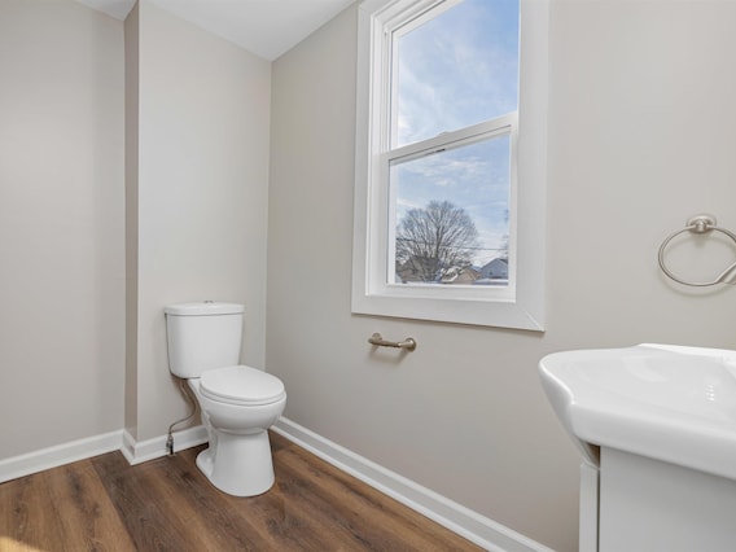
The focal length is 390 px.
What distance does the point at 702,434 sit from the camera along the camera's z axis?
14.1 inches

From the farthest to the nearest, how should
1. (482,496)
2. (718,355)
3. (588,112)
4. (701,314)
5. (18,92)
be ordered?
1. (18,92)
2. (482,496)
3. (588,112)
4. (701,314)
5. (718,355)

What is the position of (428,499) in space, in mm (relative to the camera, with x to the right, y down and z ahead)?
(237, 890, 1576)

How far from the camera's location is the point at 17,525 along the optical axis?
140 centimetres

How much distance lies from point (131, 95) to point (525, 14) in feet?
6.05

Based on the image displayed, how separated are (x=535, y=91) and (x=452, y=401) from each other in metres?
1.12

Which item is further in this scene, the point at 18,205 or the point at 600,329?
the point at 18,205

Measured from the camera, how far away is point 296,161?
2247 millimetres

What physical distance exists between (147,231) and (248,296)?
0.68 metres

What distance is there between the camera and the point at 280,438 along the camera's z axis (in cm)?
222

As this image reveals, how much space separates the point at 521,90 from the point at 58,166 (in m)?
2.08

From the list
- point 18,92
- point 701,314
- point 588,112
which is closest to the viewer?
point 701,314

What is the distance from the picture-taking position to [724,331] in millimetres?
987

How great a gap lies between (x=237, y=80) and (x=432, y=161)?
1.36 metres

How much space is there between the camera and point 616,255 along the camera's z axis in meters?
1.15

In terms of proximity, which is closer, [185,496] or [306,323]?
[185,496]

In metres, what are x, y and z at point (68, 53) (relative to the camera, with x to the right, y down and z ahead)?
(-1.47, -1.09, 1.86)

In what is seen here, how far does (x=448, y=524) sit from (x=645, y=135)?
57.4 inches

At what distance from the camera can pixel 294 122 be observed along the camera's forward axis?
2259 mm

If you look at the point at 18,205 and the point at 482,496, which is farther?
the point at 18,205

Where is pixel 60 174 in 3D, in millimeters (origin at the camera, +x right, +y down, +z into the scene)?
(-1498, -494, 1843)

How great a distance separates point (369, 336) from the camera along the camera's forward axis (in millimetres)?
1832

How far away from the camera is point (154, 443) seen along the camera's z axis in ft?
6.43
